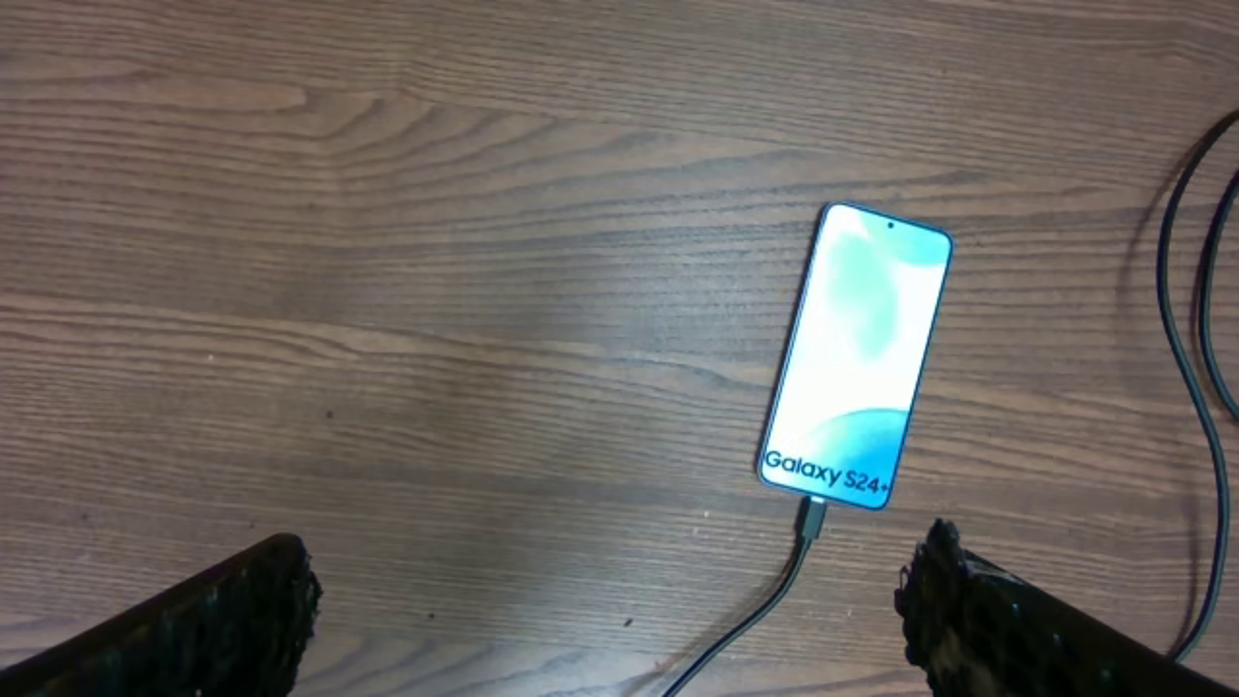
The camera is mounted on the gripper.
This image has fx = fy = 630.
> Could a parallel gripper set to 2in close around the phone at (879,260)?
No.
> Camera distance of the phone at (879,260) in inches? Just the number.
13.4
> Roughly how long would you say the phone at (879,260) is in inches? Just the number.
6.2
